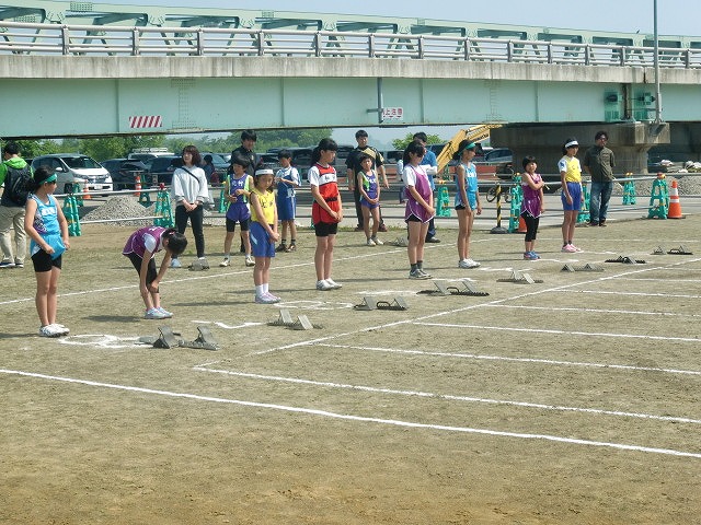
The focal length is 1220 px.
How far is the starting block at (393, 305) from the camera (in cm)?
1396.1
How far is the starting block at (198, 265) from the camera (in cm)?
1854.7
